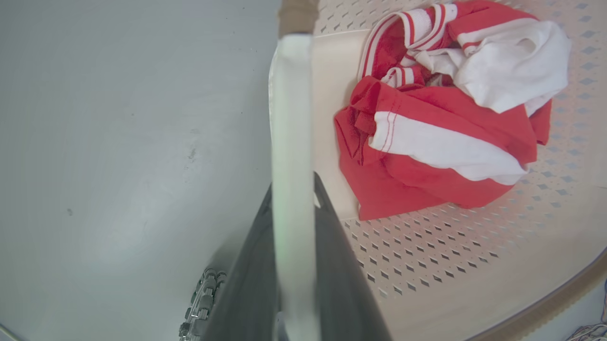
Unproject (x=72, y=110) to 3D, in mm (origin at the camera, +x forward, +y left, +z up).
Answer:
(364, 380, 90)

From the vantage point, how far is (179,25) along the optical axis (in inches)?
14.64

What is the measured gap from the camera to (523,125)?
0.19 meters

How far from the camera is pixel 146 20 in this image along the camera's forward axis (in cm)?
36.4

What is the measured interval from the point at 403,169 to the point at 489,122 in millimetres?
83

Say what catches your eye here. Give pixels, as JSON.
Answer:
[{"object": "white loop handle", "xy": [291, 94]}]

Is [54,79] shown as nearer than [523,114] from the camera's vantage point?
No

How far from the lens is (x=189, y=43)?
0.38 m

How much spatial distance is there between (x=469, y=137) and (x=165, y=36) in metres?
0.45

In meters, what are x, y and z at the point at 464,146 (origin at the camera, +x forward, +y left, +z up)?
(0.205, -0.145, 0.016)

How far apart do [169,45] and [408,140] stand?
1.296ft

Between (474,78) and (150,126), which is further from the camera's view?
(150,126)

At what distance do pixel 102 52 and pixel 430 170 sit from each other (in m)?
0.51

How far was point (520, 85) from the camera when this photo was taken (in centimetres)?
17.5

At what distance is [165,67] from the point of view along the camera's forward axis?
36.9cm

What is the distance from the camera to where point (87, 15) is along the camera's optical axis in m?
0.35

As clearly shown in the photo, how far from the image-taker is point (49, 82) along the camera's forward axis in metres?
0.35

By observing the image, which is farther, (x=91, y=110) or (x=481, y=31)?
(x=91, y=110)
